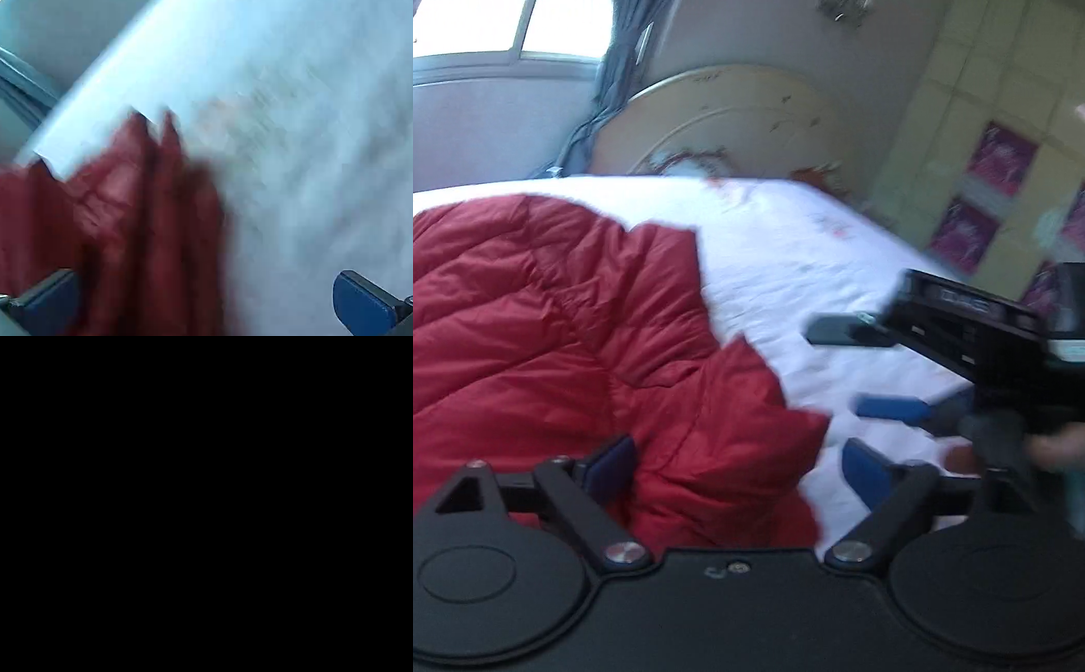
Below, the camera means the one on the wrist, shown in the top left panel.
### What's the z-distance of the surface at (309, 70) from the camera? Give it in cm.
32.0 cm

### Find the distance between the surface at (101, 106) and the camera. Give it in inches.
23.8 in

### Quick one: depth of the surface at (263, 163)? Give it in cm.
28.0 cm

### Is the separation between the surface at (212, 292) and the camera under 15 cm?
no

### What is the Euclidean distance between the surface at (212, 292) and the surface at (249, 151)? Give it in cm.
11.1 cm

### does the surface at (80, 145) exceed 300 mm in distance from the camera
yes

